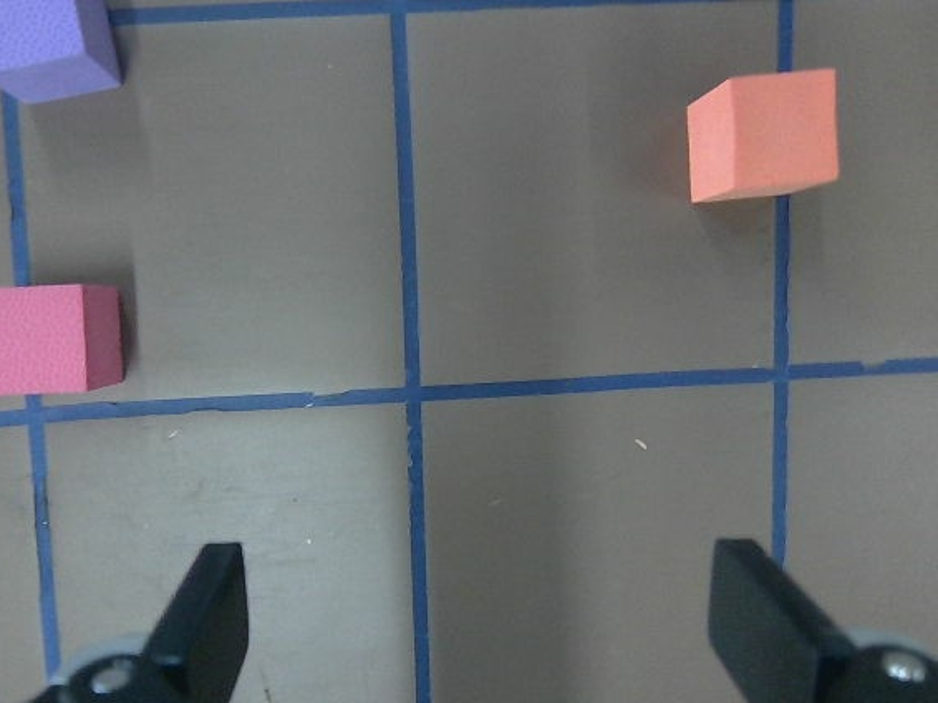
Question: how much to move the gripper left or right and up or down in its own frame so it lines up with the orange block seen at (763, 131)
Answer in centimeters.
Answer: Right: 17.2 centimeters / up: 11.1 centimeters.

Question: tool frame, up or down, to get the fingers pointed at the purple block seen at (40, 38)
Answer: Up.

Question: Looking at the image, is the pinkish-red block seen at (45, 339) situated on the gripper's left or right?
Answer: Left.

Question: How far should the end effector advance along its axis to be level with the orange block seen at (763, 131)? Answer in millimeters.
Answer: 304 millimeters.

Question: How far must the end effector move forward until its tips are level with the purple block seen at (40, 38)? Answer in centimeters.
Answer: 28.4 centimeters.

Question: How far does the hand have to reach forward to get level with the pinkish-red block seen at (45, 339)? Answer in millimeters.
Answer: 269 millimeters.

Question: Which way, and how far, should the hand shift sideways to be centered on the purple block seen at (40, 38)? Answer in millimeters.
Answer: Left: 220 millimeters.

